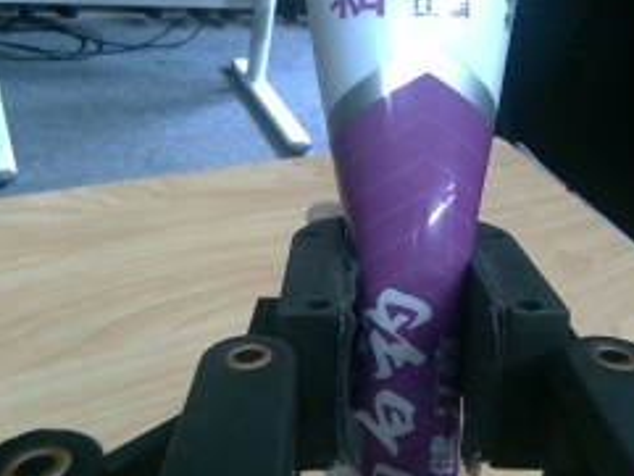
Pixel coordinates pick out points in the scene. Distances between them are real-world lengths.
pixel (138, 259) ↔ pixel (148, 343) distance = 7 cm
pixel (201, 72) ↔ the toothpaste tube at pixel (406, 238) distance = 193 cm
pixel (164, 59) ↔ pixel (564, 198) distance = 165 cm
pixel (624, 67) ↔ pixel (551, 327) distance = 140 cm
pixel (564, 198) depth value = 53 cm
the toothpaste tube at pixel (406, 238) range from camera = 9 cm
